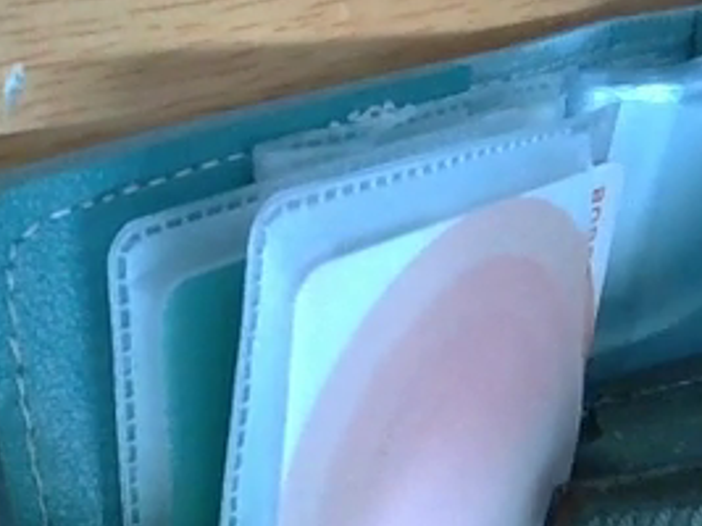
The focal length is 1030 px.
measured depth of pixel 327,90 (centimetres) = 10
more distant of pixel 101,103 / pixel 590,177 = pixel 590,177
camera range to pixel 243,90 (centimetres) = 9
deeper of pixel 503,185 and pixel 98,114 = pixel 503,185
